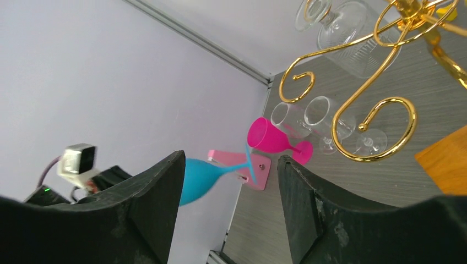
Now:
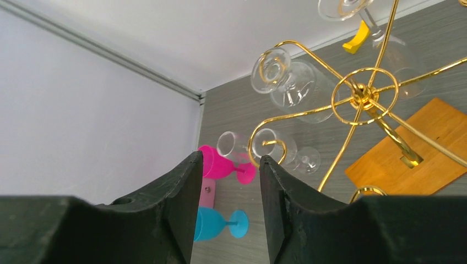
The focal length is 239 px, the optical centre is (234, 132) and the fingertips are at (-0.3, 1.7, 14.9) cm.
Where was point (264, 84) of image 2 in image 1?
[305, 22]
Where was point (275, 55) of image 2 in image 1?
out of view
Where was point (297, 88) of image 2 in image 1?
[343, 29]
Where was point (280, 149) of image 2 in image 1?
[308, 81]
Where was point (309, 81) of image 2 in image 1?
[356, 21]
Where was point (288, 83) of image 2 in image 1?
[335, 23]
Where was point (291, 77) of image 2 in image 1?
[338, 17]
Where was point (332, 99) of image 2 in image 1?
[376, 26]
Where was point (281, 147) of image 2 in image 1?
[310, 79]
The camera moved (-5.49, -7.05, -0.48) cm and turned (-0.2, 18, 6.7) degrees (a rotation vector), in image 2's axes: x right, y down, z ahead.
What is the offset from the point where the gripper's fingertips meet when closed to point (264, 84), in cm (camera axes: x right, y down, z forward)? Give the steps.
In image 1: (305, 22)
Lens distortion: small
With the camera's turn undone = (305, 22) rotated by (0.2, -18, -6.7) degrees = (215, 22)
Parallax in y = 22 - 84 = -62 px
Pixels from centre = 22 - 132 = -110 px
Depth = (focal length · move down - pixels from centre · move ahead) / parallax = (239 · (-7.05) - (-110) · (-0.48)) / (-62) = (-1684.95 - 52.8) / (-62) = -1737.75 / (-62) = 28.0 cm
Right of the camera = (x - centre x) · depth / focal length = (264 - 234) · 28.0 / 239 = 3.5 cm
Down from the camera = (y - centre y) · depth / focal length = (84 - 132) · 28.0 / 239 = -5.6 cm
From the fingertips = (right, down, depth) - fingertips = (3.5, -5.6, 28.0) - (-0.3, 1.7, 14.9) = (3.8, -7.3, 13.1) cm
Between the fingers? no
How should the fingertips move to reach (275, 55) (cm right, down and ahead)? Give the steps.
In image 1: out of view, so can't triangulate
Estimated depth ≈ 27.5 cm
Right of the camera = (x - centre x) · depth / focal length = (275 - 234) · 27.5 / 239 = 4.7 cm
Down from the camera = (y - centre y) · depth / focal length = (55 - 132) · 27.5 / 239 = -8.9 cm
From the fingertips = (right, down, depth) - fingertips = (4.7, -8.9, 27.5) - (-0.3, 1.7, 14.9) = (5.0, -10.6, 12.6) cm
Between the fingers? no
